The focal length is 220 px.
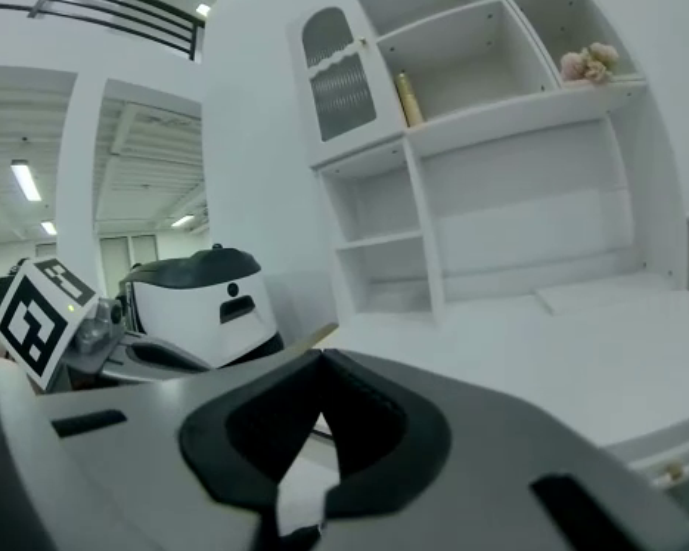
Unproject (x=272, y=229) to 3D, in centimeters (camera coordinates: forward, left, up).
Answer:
(109.0, 37.1, 23.3)

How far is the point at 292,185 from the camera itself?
0.968 metres

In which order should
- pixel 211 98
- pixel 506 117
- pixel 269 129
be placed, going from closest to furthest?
pixel 506 117 → pixel 269 129 → pixel 211 98

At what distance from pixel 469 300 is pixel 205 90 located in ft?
7.157

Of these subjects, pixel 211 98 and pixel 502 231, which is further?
pixel 211 98

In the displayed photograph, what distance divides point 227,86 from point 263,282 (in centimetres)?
136.9

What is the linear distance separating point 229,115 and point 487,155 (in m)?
1.450

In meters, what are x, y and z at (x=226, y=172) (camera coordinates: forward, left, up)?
(1.197, 0.746, 0.647)

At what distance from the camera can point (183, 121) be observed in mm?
1572

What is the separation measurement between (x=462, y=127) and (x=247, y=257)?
0.881 m

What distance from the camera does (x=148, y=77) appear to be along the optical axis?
32.55 inches

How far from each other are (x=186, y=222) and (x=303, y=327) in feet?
16.126

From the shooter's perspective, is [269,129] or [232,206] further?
[232,206]

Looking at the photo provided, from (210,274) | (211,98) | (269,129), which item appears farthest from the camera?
(211,98)

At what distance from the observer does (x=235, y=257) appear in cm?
81.2

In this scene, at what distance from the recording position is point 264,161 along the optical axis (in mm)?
1022

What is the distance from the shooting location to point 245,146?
1.070 metres

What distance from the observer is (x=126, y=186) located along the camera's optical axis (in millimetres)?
2318

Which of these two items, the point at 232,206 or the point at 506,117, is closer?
the point at 506,117

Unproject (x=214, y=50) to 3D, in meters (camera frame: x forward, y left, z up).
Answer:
(1.070, 1.012, 1.784)

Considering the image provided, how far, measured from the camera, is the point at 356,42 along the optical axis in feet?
1.452

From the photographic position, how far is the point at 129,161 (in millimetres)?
1793

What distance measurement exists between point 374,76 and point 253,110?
0.898 meters
